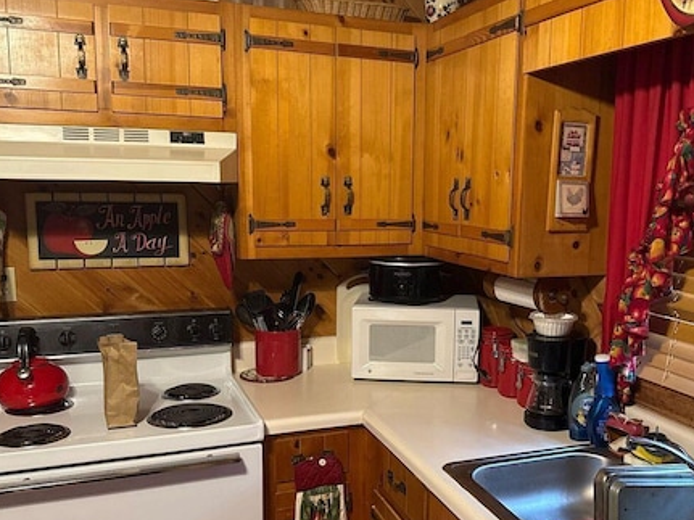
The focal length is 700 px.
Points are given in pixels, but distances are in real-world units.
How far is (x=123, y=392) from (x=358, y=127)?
113cm

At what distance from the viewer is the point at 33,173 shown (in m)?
2.05

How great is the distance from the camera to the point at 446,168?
2351 millimetres

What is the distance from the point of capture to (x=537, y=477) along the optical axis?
5.81 feet

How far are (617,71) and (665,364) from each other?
84cm

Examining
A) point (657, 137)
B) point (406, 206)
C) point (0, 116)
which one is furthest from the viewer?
point (406, 206)

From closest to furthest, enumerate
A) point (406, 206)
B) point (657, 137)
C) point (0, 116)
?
point (657, 137)
point (0, 116)
point (406, 206)

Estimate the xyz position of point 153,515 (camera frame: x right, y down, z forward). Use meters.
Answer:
(-0.55, 0.73, 2.04)

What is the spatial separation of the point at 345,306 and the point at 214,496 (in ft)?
2.86

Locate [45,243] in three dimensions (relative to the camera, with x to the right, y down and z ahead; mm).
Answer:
(-1006, -51, 2465)

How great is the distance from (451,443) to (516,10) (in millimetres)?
1207

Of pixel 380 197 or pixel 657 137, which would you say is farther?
pixel 380 197

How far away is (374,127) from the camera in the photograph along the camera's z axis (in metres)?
2.45

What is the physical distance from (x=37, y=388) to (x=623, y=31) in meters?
1.92

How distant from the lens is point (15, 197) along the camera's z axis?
2.44 metres

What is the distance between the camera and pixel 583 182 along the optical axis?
2.01 meters

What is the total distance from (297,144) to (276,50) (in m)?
0.30

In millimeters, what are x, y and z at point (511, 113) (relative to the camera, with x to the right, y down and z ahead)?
(467, -416, 1982)

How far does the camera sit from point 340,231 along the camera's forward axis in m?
2.44

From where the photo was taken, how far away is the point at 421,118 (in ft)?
8.17

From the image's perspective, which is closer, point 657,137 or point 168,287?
point 657,137

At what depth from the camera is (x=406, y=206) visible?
251 centimetres
